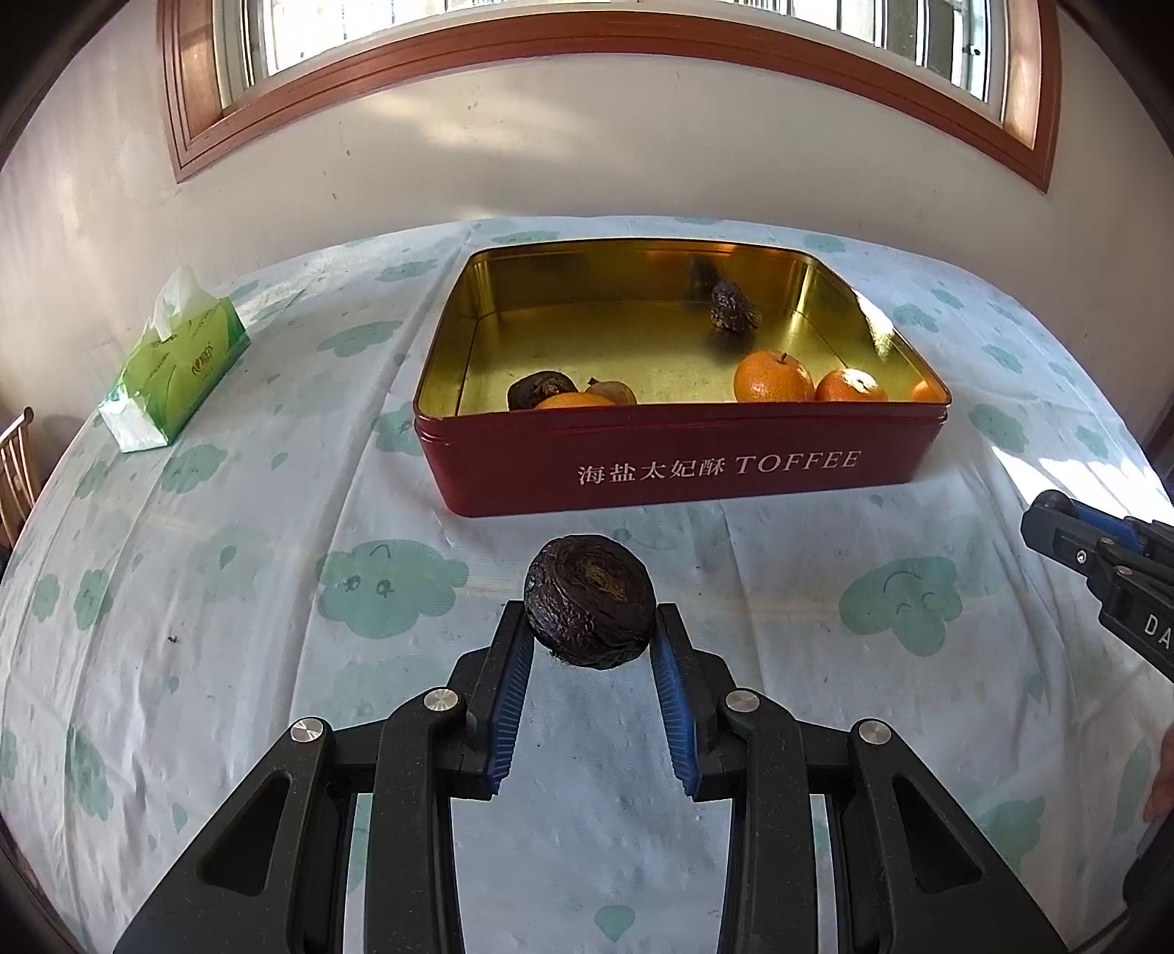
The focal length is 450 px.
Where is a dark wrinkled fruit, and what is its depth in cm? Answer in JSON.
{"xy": [591, 599], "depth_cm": 10.7}
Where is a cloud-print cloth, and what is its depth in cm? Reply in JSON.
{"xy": [221, 588], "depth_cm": 15.8}
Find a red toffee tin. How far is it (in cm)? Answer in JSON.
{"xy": [683, 463], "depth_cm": 16.7}
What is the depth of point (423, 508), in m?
0.186
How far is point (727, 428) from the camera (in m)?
0.155
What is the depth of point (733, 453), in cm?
16.5
